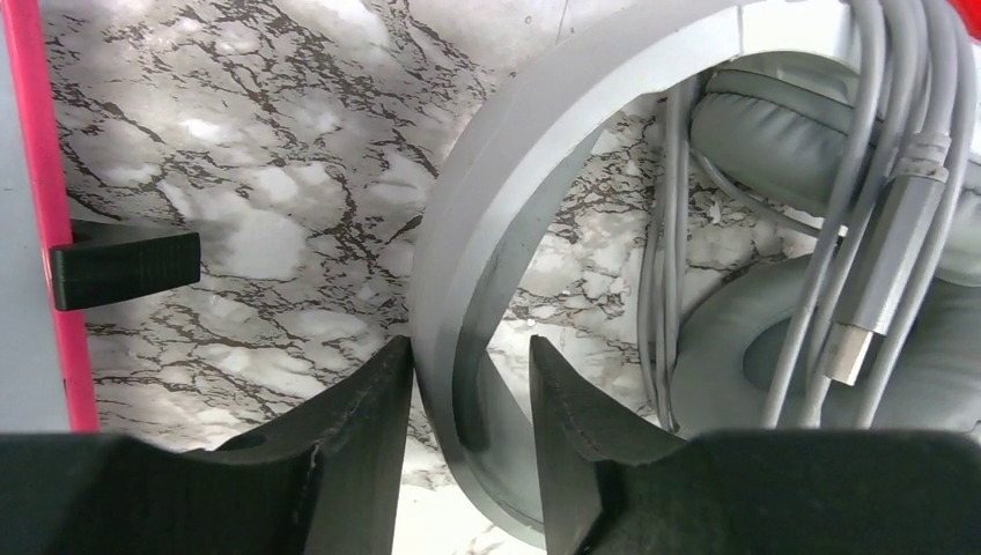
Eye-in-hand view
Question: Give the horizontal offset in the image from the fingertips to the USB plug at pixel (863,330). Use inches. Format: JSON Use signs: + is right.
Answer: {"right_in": 4}

